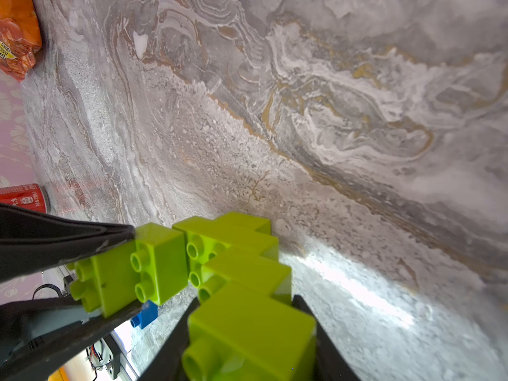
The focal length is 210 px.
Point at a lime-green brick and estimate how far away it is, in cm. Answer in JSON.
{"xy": [251, 336], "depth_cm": 5.9}
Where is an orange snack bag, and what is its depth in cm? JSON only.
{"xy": [6, 23], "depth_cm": 26.3}
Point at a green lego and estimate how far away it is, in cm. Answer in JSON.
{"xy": [158, 259], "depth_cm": 10.8}
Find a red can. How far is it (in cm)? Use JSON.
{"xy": [25, 196], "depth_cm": 38.4}
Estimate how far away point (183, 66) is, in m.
0.154
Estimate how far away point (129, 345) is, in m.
0.312
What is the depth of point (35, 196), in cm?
39.6
